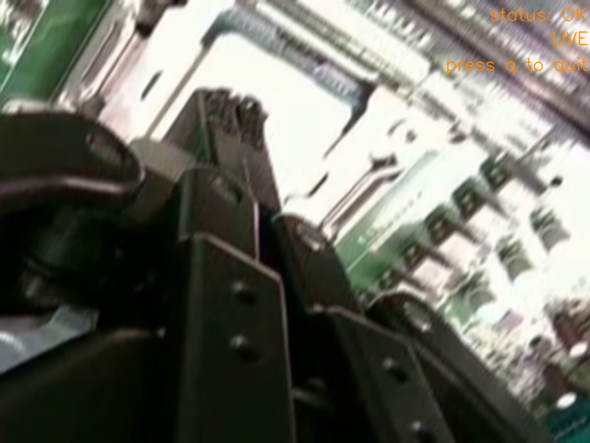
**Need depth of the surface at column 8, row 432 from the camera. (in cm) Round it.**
7

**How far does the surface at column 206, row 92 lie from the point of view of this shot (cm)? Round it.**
16

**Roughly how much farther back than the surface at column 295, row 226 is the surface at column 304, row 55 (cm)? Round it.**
5

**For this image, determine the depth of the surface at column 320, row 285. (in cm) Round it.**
12

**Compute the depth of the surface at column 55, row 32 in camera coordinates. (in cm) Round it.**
18

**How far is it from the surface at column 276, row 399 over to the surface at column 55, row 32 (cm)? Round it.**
13

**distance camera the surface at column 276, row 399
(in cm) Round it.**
8

